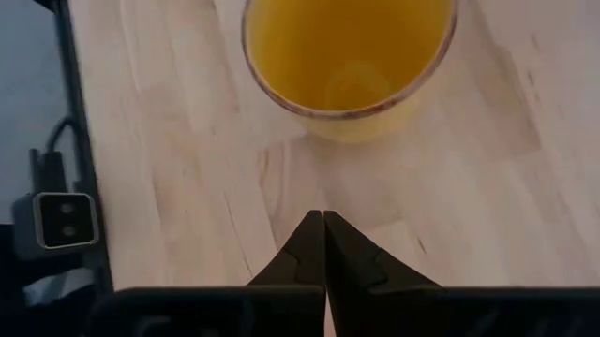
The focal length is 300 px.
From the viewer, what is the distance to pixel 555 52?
0.631 feet

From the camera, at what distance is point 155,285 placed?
244 millimetres

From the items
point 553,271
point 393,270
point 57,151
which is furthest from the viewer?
point 57,151

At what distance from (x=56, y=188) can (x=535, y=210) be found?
34.3 centimetres

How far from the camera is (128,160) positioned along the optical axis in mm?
263

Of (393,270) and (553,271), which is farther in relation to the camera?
(553,271)

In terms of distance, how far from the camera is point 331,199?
21.7 centimetres

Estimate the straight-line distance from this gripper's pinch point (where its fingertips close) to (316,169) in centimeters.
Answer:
11.4

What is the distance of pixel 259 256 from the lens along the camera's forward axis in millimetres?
225

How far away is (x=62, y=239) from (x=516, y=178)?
320 mm

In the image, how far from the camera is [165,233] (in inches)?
9.70

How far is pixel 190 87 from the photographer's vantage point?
0.256 metres

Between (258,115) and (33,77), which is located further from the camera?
(33,77)

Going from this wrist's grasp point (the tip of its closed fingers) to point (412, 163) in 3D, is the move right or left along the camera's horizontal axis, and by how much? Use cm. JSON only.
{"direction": "right", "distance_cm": 6.7}

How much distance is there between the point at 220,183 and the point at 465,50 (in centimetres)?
20.1

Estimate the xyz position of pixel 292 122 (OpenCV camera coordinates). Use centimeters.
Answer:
(-0.5, -3.7, 23.0)

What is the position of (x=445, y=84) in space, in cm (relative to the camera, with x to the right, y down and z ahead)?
(10.1, -5.9, 20.6)

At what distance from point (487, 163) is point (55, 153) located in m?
0.332

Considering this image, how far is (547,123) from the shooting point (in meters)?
0.189

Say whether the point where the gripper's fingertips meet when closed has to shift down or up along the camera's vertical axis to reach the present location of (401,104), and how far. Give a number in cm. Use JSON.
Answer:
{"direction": "up", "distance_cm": 4.4}

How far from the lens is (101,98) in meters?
0.278

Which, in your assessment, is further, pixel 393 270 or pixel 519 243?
pixel 519 243

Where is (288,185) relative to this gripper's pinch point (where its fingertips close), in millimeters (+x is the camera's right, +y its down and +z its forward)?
(-18, -8, 116)

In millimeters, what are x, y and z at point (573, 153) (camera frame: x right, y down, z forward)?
(169, -11, 184)

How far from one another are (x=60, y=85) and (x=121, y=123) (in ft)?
0.284

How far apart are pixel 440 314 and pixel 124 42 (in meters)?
0.331

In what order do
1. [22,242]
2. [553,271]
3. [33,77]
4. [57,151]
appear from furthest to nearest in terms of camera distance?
[33,77], [57,151], [22,242], [553,271]
